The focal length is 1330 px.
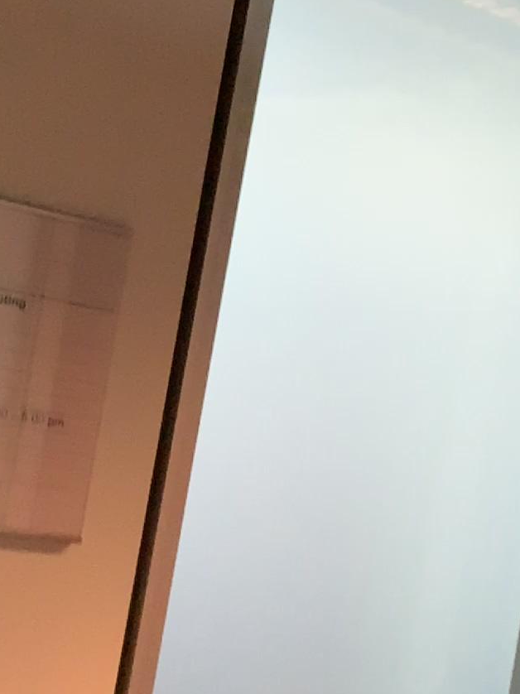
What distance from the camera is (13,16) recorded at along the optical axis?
33.3 inches

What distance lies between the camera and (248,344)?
2.49 metres

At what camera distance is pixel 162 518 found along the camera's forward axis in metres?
0.93

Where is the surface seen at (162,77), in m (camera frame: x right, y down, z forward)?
(-0.07, -0.18, 0.90)

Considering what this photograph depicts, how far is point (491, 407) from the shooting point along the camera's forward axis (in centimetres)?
122

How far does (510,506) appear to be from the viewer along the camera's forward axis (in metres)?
1.20

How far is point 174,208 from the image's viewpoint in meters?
0.91

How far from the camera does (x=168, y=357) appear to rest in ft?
3.02

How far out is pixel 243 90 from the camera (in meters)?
0.94

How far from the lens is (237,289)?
2.45 m
